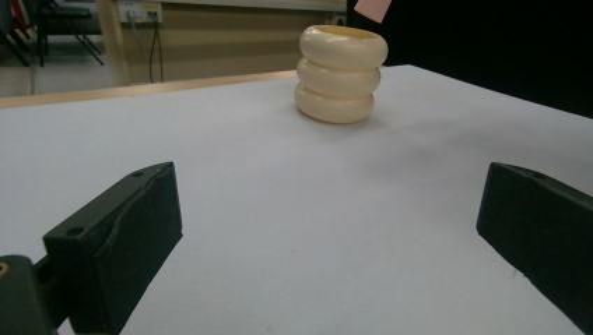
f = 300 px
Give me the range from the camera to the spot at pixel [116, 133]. 296 mm or so.
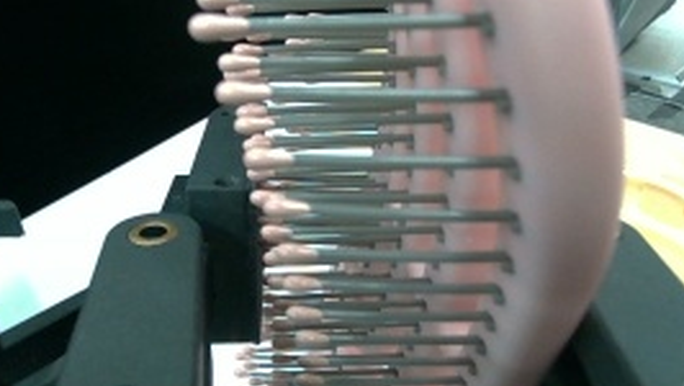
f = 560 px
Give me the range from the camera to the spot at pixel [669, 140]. 461 mm or so.
